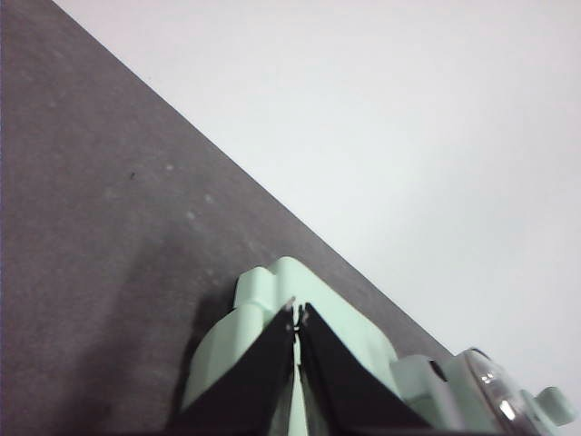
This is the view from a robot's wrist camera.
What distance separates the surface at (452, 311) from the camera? It's about 93.3 cm away.
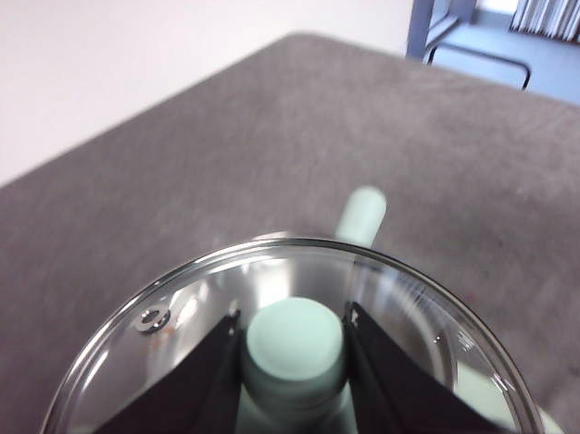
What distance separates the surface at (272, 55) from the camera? It's about 80.3 cm away.
